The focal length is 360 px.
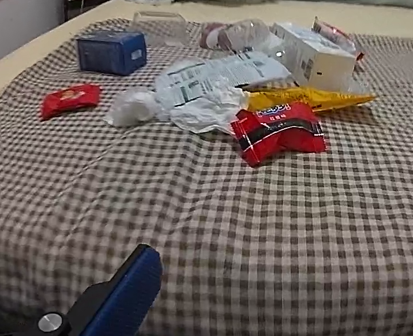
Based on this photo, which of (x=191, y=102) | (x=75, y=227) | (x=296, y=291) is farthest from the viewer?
(x=191, y=102)

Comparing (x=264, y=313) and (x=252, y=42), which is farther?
(x=252, y=42)

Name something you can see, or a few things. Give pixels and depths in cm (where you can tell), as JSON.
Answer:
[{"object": "yellow wrapper", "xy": [314, 97]}, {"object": "printed white mailer bag", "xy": [216, 77], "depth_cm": 44.8}, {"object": "blue box", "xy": [111, 51], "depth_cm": 55.7}, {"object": "white carton", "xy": [317, 57], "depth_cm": 47.6}, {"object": "larger red packet", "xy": [280, 131], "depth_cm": 34.6}, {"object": "small red packet", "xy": [70, 100], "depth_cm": 48.0}]

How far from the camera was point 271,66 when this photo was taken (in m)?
0.441

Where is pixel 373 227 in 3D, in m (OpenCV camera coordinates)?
(0.135, 0.051, 0.268)

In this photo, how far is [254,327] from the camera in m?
0.247

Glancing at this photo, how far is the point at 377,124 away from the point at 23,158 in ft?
1.453

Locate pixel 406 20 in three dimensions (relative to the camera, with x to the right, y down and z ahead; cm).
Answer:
(65.3, -50.7, 98.9)

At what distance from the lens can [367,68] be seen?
23.49 inches

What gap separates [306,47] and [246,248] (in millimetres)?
355

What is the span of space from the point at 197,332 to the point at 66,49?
608 mm

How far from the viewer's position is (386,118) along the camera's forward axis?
1.417 feet

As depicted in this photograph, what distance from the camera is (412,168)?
325 millimetres

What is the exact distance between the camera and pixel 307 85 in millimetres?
501

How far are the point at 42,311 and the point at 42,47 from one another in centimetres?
70.2

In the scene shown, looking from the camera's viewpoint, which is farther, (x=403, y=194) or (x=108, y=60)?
(x=108, y=60)

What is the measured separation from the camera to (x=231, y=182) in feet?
1.079

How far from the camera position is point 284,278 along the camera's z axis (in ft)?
0.818
